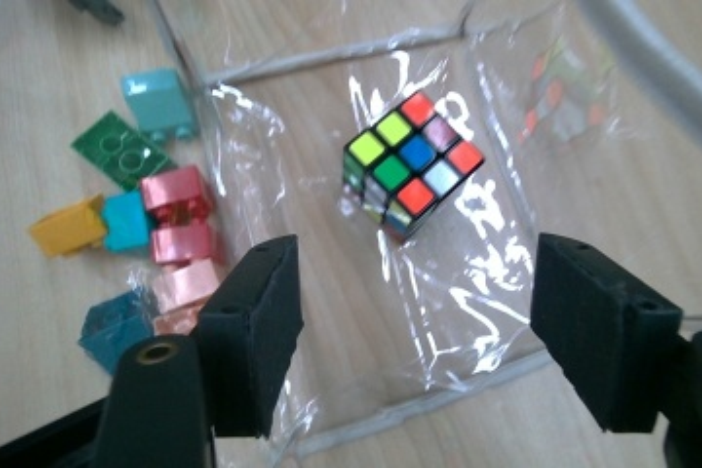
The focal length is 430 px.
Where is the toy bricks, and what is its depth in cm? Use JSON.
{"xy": [141, 234], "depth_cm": 22.8}
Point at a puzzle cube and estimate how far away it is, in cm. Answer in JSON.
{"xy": [410, 162], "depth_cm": 22.7}
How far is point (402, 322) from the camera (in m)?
0.266
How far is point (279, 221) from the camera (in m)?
0.271
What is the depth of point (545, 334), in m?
0.096
